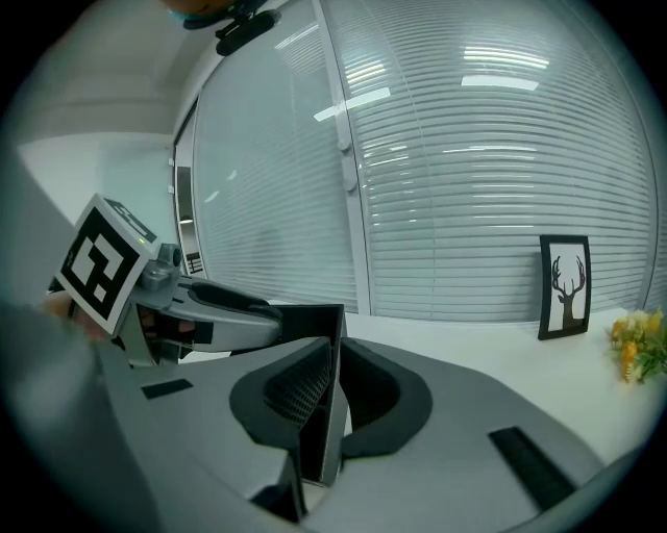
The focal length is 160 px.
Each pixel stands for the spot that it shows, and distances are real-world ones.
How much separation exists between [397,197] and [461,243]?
0.172 metres

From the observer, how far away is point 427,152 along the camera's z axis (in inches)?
10.51

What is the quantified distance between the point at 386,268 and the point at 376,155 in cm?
27.0

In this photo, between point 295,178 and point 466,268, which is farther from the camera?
point 295,178

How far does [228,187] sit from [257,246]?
336 mm

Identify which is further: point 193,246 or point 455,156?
point 193,246

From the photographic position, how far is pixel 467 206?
0.260 m

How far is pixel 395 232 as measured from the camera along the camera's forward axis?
1.136 feet

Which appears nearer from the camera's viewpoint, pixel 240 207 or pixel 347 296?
pixel 347 296

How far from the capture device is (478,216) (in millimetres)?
252

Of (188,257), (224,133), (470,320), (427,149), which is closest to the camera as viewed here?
(427,149)

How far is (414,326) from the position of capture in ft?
1.114

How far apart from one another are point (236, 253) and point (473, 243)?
2.889 ft

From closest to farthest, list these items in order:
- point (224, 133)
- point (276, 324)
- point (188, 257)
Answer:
point (276, 324)
point (224, 133)
point (188, 257)

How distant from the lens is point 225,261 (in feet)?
2.519

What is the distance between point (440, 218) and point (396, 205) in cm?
10.0

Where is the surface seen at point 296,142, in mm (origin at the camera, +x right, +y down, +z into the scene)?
(-117, -369, 400)

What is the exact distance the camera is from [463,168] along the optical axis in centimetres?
24.2

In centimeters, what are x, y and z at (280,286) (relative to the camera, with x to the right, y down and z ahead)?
(-20.8, 8.9, 58.3)

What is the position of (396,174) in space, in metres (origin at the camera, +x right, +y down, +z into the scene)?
(0.137, -0.200, 0.311)

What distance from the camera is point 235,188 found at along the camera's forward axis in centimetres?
58.5

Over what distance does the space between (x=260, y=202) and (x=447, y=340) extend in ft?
2.281

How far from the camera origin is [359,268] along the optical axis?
0.383 meters
